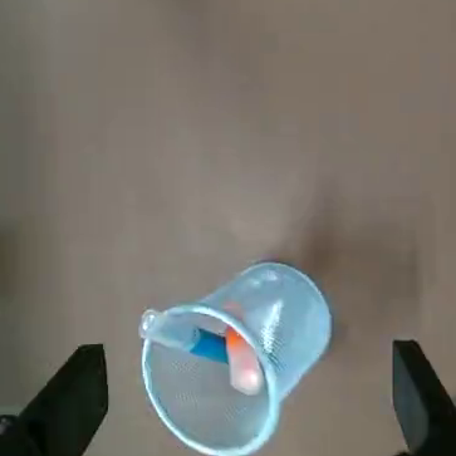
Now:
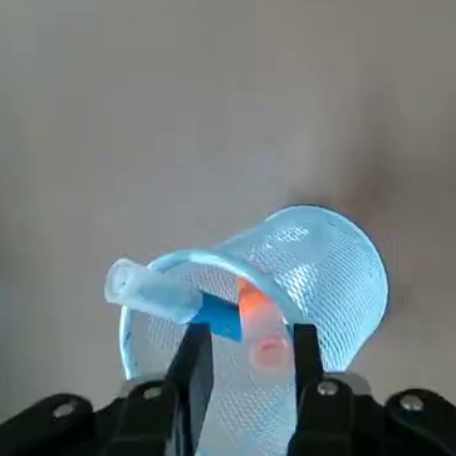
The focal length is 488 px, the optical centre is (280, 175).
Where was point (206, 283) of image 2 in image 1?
[202, 323]
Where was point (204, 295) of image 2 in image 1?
[200, 332]
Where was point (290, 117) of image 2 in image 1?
[265, 196]
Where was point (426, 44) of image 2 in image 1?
[361, 156]
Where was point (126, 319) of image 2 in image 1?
[145, 345]
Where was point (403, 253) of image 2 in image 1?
[342, 299]
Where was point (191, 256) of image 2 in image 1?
[193, 309]
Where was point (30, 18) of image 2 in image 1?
[64, 97]
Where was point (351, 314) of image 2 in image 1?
[300, 345]
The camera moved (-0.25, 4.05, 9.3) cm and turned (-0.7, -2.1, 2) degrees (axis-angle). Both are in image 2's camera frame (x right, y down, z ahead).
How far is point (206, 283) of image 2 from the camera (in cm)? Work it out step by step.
Same point in image 1: (202, 323)
Lens distortion: small
Without the rotation = (202, 323) rotated by (0.7, 2.1, -2) degrees = (226, 318)
Parallax in y = 318 - 283 = 35 px
Pixels from centre = 318 - 175 = 143 px
Depth = (focal length * move down - pixels from centre * move ahead) / parallax = (488 * 4.05 - 143 * 9.3) / 35 = (1976.4 - 1329.9) / 35 = 646.5 / 35 = 18.5 cm
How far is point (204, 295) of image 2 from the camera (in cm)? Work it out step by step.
Same point in image 1: (200, 332)
Lens distortion: small
Without the rotation = (200, 332) rotated by (0.7, 2.1, -2) degrees = (224, 327)
Parallax in y = 327 - 295 = 32 px
Pixels from centre = 327 - 175 = 152 px
Depth = (focal length * move down - pixels from centre * move ahead) / parallax = (488 * 4.05 - 152 * 9.3) / 32 = (1976.4 - 1413.6) / 32 = 562.8 / 32 = 17.6 cm
